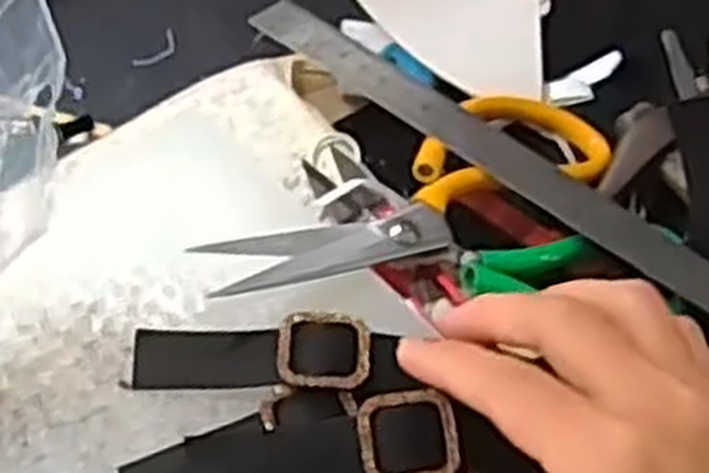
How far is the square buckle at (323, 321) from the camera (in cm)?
35.7
